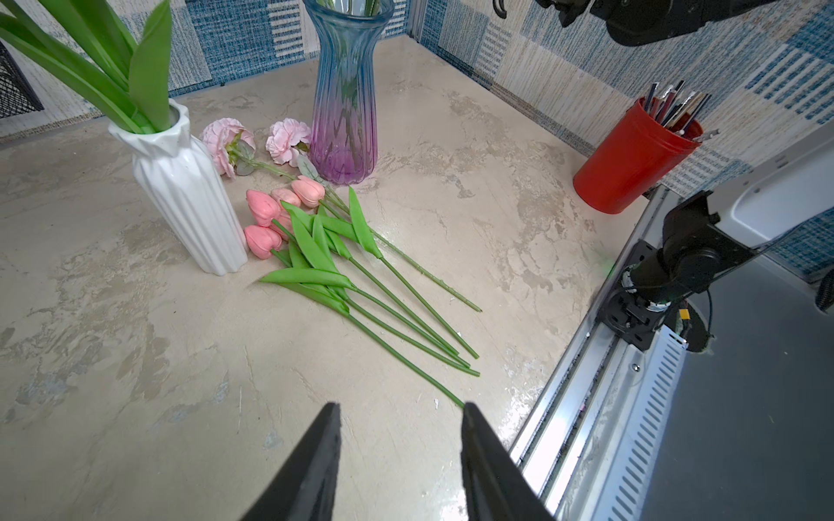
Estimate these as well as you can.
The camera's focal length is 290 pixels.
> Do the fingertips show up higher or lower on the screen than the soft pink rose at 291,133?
The fingertips are lower in the shot.
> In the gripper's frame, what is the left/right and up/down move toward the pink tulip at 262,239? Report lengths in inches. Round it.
Shift 7 in left and 2 in down.
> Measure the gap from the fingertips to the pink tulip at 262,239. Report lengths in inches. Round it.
Close to 12 in.
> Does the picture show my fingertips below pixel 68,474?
No.
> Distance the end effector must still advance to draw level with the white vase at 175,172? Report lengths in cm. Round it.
17 cm forward.
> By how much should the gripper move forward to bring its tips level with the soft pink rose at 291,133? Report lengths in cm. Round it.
41 cm in the pointing direction.
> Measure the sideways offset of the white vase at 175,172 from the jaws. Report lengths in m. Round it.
Close to 0.18 m left.
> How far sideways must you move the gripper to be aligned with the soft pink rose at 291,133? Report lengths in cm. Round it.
Probably 17 cm left.
